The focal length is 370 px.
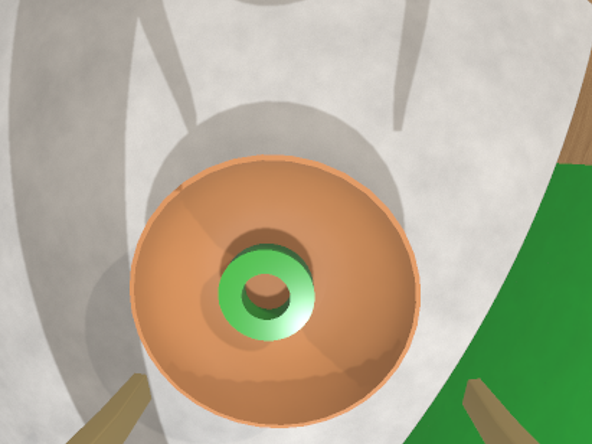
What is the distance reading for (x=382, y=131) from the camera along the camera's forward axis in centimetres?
24.1

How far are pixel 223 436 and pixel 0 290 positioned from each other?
0.247 meters

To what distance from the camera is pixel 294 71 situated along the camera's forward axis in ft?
0.772

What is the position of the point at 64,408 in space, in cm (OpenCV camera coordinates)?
(-23.2, 18.0, 28.3)

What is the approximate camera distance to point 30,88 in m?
0.236

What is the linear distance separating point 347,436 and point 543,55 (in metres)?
0.357

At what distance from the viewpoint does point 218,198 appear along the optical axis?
226 mm

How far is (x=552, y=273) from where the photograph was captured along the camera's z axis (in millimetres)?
598

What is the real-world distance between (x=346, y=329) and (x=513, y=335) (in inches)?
22.87

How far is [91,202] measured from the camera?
25.1cm

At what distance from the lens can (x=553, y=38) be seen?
224mm

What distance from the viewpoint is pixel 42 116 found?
24.0 cm

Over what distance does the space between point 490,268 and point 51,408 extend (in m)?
0.427

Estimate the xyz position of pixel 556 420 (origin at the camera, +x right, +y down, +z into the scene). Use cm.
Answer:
(41.6, 31.2, 42.6)
